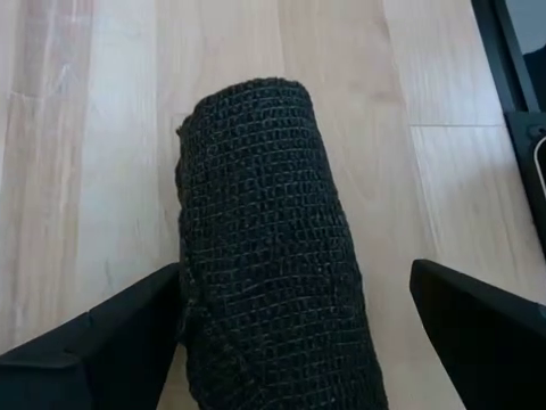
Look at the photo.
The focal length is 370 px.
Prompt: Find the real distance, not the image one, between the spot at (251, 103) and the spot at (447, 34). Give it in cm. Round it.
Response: 11cm

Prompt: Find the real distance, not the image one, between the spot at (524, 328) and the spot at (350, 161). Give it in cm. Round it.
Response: 7cm

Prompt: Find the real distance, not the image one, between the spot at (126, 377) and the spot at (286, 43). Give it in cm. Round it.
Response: 12cm

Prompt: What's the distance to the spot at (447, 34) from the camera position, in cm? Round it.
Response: 15cm.

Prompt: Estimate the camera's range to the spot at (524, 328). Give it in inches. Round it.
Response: It's 3in away.

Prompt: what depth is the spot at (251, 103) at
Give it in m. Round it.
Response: That's 0.08m.

